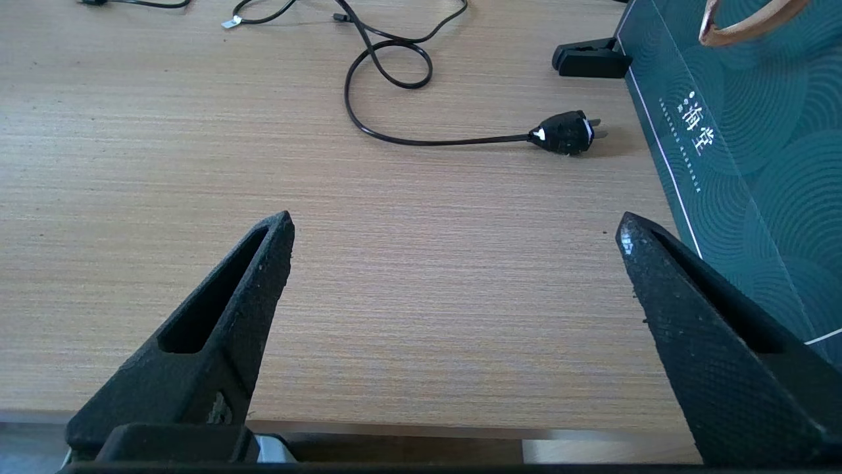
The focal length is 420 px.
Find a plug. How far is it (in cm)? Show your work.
Location: (562, 135)
Endpoints: (556, 115), (575, 154)
Size in pixels = √((575 − 556)² + (154 − 115)²) = 43 px
Actual size ≈ 3.6 cm
Distance = focal length × actual size / size in pixels = 420 × 3.6 / 43 = 35.2 cm
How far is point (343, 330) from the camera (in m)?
0.270
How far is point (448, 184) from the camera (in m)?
0.333
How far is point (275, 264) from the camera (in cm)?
10.4
